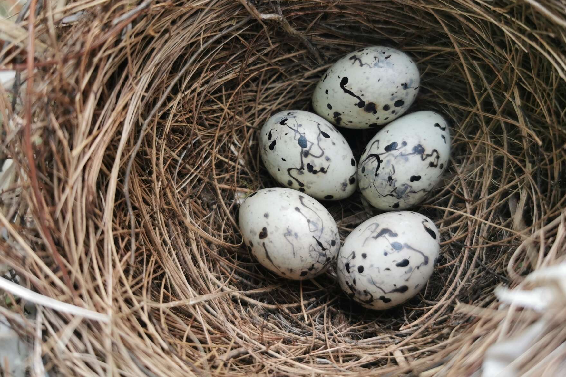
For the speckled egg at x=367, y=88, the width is 15 mm.
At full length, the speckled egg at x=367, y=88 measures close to 21 mm.
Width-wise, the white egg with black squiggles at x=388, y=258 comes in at 15 mm.
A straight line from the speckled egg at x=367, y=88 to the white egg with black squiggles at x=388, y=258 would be 32 mm long.
